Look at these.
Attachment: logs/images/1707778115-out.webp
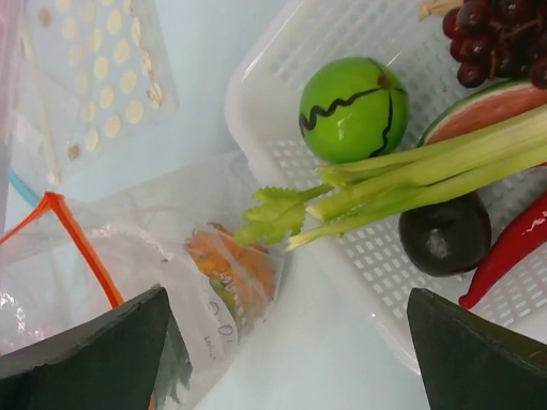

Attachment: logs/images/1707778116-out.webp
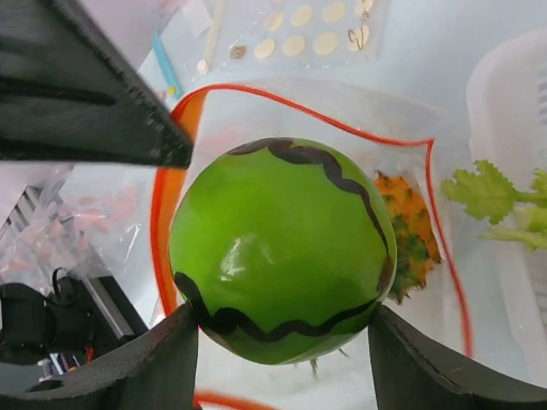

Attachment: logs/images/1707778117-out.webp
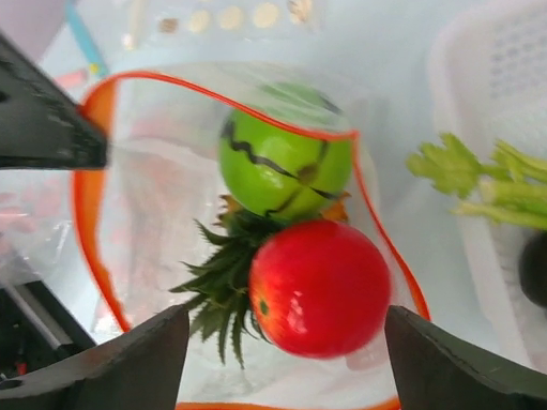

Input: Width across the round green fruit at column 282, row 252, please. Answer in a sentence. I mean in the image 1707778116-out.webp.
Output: I'd estimate 2.9 inches.
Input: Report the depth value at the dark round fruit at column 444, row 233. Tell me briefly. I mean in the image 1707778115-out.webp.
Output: Depth: 11.5 inches.
